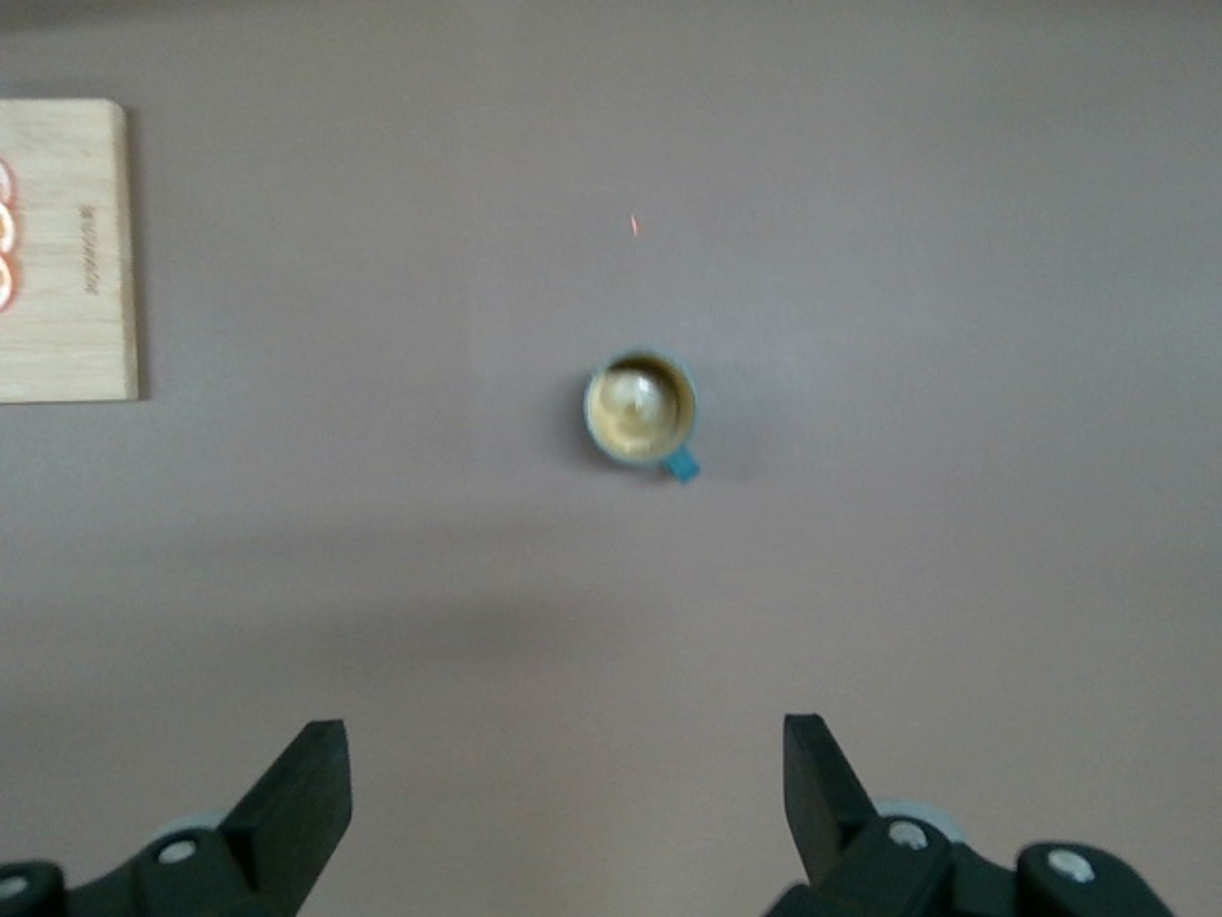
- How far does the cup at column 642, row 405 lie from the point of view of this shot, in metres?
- Roughly 0.616 metres
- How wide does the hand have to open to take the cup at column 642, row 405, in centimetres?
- Roughly 8.9 centimetres
